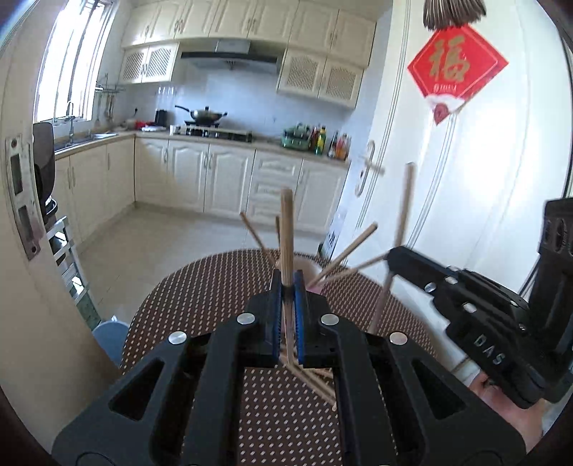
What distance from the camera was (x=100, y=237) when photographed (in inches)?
52.22

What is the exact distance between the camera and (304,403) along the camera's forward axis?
228 millimetres

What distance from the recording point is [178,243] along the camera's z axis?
1555mm

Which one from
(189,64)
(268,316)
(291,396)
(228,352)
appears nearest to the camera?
(228,352)

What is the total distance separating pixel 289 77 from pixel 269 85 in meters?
0.296

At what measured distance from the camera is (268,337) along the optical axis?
0.236 feet

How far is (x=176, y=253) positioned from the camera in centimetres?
144.4

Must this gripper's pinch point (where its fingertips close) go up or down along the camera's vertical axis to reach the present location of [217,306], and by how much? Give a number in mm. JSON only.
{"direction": "down", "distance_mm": 117}

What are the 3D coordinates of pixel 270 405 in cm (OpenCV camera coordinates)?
(-2.4, 24.3, 21.8)

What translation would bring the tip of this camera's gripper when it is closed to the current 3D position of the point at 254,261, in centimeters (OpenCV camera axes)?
(-7.9, 5.9, 37.7)

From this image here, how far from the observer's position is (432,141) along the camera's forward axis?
517 mm

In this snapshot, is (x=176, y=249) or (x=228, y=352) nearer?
(x=228, y=352)

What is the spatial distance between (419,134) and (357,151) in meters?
1.184

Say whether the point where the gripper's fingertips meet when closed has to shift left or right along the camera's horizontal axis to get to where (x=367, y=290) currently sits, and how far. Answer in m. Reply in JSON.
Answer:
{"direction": "right", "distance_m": 0.189}

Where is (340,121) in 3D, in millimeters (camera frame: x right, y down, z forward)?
(528, -1021, 2065)

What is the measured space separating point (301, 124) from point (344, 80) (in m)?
0.636

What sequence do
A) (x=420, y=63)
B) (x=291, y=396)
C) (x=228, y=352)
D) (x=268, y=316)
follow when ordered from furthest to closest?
(x=420, y=63) → (x=291, y=396) → (x=268, y=316) → (x=228, y=352)

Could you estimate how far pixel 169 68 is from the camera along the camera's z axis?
1552 mm

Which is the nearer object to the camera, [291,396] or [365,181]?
[291,396]

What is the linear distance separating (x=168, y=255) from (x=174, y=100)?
1.650m

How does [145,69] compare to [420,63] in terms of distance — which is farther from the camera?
[145,69]

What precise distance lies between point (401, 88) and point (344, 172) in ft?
3.899

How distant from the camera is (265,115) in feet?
6.712

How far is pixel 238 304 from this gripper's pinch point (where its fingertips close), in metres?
0.288

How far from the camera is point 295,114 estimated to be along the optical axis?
2.046 m

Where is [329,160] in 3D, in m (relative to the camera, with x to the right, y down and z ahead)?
(0.339, -0.509, 1.787)

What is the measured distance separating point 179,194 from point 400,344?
2103 mm
